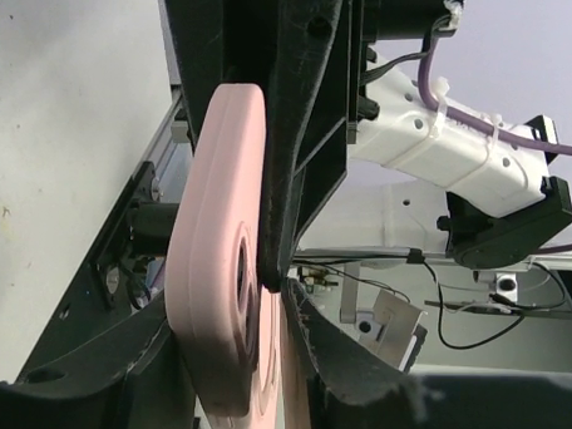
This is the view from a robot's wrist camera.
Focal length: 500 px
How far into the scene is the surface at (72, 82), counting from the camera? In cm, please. Maybe 41.2 centimetres.
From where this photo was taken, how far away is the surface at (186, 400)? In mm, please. Looks like 108 millimetres.
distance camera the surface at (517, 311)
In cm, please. Roughly 75.6 centimetres.
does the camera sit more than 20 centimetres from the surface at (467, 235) Yes
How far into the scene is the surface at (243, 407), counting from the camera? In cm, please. About 11.9 centimetres.
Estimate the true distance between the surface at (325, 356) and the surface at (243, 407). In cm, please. Close to 4.5 centimetres.
